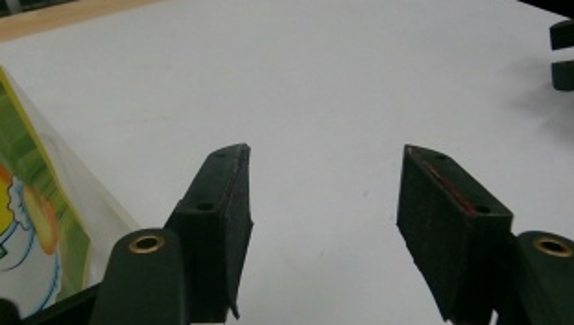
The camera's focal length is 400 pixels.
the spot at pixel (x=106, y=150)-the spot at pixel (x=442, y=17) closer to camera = spot at pixel (x=106, y=150)
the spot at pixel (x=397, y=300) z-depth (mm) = 203
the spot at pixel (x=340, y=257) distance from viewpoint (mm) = 219
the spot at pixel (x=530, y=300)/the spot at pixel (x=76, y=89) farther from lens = spot at pixel (x=76, y=89)
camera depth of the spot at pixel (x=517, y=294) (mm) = 66
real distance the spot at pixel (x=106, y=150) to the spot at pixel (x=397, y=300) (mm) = 202
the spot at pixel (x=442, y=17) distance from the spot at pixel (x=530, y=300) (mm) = 447
